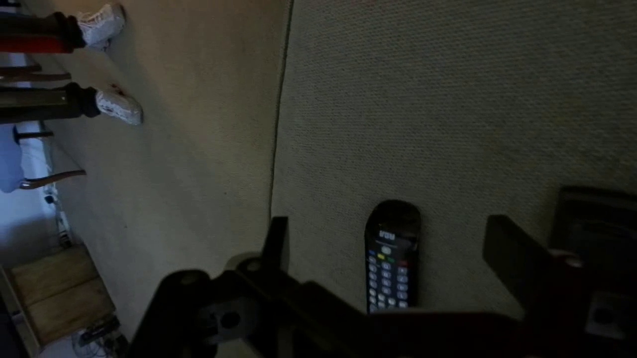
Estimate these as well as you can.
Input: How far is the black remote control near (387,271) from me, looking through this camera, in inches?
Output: 12.3 inches from the camera.
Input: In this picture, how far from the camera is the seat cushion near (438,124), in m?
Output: 0.280 meters from the camera.
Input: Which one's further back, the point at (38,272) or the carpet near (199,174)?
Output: The point at (38,272) is farther.
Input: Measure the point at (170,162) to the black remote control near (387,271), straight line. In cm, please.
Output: It's about 137.5 centimeters.
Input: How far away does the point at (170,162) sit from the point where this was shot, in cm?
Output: 149.9 centimeters or so.
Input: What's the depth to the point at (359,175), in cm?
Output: Close to 34.2 centimeters.
